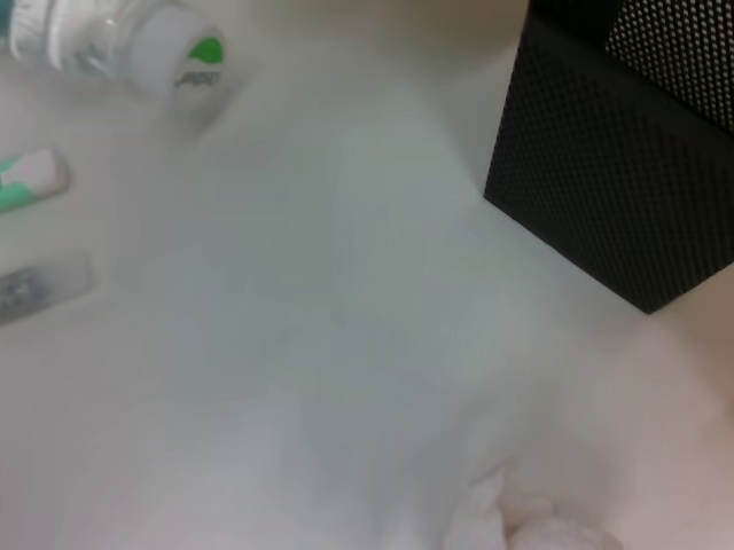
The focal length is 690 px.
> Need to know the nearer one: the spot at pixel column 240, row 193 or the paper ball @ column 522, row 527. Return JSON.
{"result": "paper ball @ column 522, row 527"}
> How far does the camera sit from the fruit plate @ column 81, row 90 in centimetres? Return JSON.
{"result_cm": null}
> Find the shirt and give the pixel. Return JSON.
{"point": null}
